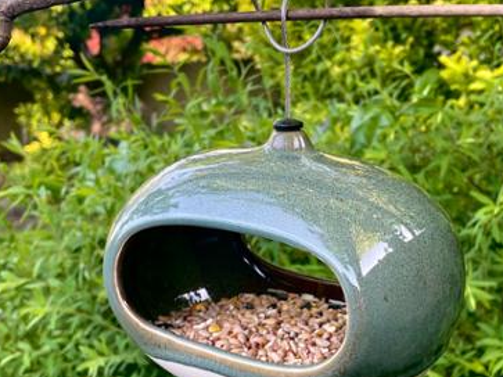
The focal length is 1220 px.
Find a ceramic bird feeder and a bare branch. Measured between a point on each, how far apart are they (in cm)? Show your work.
Ceramic bird feeder: at (312, 221), depth ≈ 58.2 cm
Bare branch: at (319, 13), depth ≈ 62.9 cm
Gap in the image plane ≈ 10.7 cm
Depth gap = 62.9 - 58.2 = 4.7 cm
Total distance = √(gap in the image plane² + depth gap²) = √(10.7² + 4.7²) = 11.7 cm
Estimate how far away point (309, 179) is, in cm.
60.5
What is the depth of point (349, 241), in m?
0.58
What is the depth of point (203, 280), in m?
0.78
